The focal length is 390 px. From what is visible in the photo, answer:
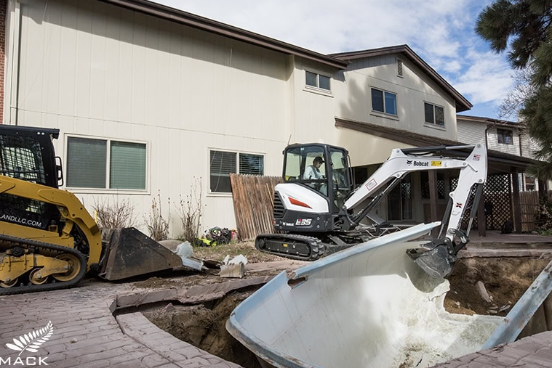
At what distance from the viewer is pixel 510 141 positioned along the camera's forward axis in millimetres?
26338

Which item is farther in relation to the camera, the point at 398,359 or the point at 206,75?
the point at 206,75

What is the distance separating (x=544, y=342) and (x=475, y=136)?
2525cm

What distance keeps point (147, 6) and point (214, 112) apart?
315 centimetres

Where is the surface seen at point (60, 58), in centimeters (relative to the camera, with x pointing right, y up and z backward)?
(-492, 287, -889)

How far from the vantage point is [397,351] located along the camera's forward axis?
512 cm

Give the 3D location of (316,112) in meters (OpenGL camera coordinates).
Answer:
(1.34, 2.42, -13.17)

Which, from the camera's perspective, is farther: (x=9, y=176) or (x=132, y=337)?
(x=9, y=176)

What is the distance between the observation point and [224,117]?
448 inches

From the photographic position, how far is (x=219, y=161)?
11.2 m

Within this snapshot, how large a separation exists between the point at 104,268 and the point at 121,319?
2.22 metres

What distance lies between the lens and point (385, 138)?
12.4 meters

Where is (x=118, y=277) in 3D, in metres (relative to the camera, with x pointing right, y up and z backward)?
(-2.16, -1.28, -5.32)

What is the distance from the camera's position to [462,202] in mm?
6281

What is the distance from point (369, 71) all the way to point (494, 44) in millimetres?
6277

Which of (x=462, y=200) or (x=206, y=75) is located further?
(x=206, y=75)

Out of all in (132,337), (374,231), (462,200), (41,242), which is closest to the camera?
(132,337)

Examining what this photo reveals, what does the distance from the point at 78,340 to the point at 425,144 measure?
420 inches

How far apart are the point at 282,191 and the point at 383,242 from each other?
12.9 ft

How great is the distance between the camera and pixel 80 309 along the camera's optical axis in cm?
386

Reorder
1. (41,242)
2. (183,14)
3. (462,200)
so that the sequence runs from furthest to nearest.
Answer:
(183,14)
(462,200)
(41,242)

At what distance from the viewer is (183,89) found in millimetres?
10651

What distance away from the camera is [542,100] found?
25.1ft
